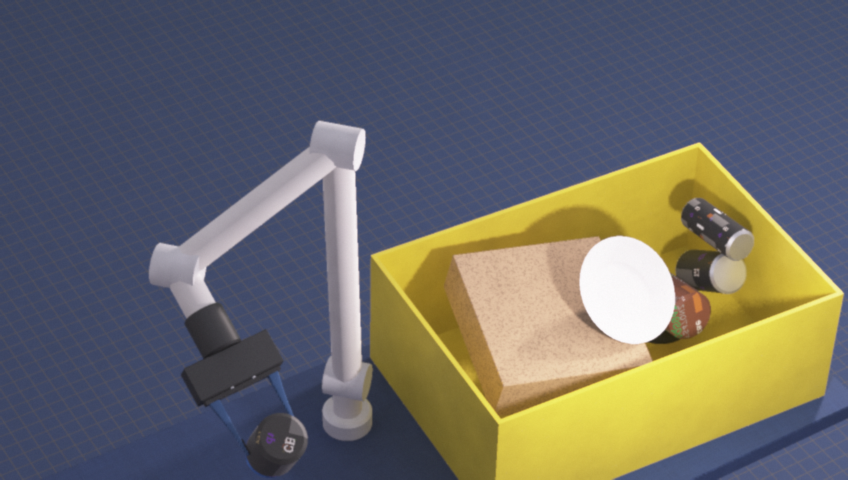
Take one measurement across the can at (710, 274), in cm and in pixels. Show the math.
Real span ≈ 6.5 cm
Edge pixels: (708, 291), (713, 251)
Span in the image = √((713 - 708)² + (291 - 251)²) = 40 px
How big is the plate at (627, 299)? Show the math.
Real span ≈ 16.5 cm
Edge pixels: (627, 237), (627, 342)
Span in the image = 342 - 237 = 105 px
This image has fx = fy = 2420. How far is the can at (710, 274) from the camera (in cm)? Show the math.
Distance from the camera = focal length × real span / span in the image = 2420 × 6.5 / 40 = 393.2 cm
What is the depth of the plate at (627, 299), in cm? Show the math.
Distance from the camera = focal length × real span / span in the image = 2420 × 16.5 / 105 = 380.3 cm
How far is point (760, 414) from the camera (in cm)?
375.3
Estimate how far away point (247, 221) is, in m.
3.285
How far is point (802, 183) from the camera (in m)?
5.324
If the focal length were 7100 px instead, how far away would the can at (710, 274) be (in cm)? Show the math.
Distance from the camera = focal length × real span / span in the image = 7100 × 6.5 / 40 = 1153.8 cm
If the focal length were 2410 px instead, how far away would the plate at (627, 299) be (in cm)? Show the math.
Distance from the camera = focal length × real span / span in the image = 2410 × 16.5 / 105 = 378.7 cm
